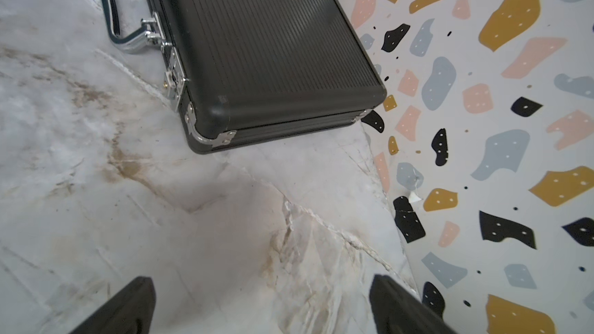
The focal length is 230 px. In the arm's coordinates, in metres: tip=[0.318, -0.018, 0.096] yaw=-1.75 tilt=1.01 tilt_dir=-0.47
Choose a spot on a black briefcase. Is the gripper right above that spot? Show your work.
Black briefcase: pixel (272, 74)
Where the gripper would land: (215, 286)
Gap right in the image ≈ 0.011 m
Gap up in the image ≈ 0.131 m
Image right, in the arm's axes = (cos(yaw), sin(yaw)) = (cos(-1.75), sin(-1.75)) = (-0.178, -0.984)
Image up, in the arm's axes = (-sin(yaw), cos(yaw)) = (0.984, -0.178)
Move = gap right · image right + gap up · image up = 0.011 · (-0.178, -0.984) + 0.131 · (0.984, -0.178) = (0.127, -0.034) m
Target = tip + move = (0.318, -0.018) + (0.127, -0.034) = (0.445, -0.052) m
Distance to move = √(0.127² + (-0.034)²) = 0.131 m
Lined up (within 0.02 m)? 0.131 ≥ 0.02, so no
